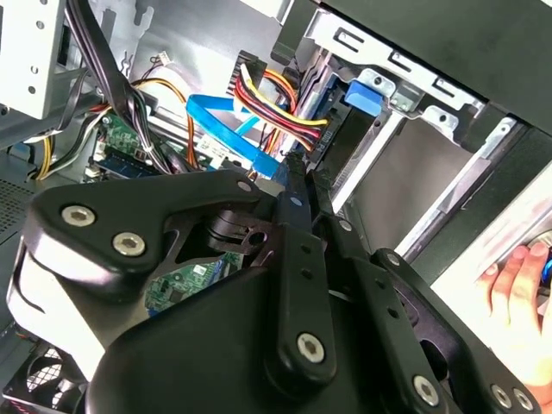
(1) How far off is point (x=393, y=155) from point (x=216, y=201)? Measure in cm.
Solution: 23.0
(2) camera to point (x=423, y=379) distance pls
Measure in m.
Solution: 0.066
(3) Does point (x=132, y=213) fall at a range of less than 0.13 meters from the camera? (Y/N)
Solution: Y
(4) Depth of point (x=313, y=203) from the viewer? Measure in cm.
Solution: 13.5
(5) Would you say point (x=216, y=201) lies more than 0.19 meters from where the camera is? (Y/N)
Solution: N
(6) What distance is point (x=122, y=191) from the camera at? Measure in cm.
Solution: 8.3
